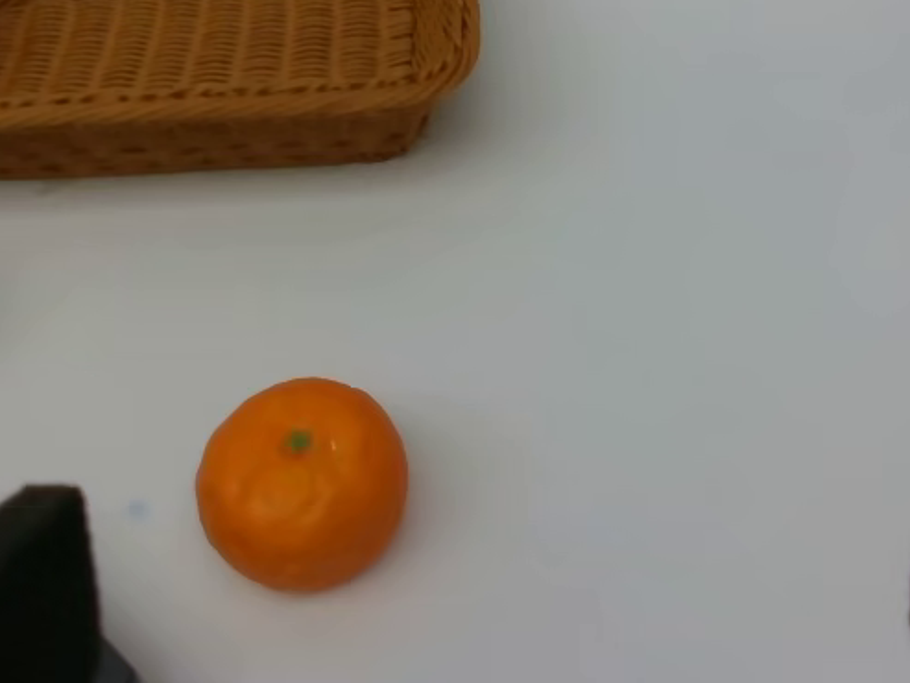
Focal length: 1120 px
| camera range to the orange (centimetres) | 37.1 |
| the orange real width (centimetres) | 7.3 |
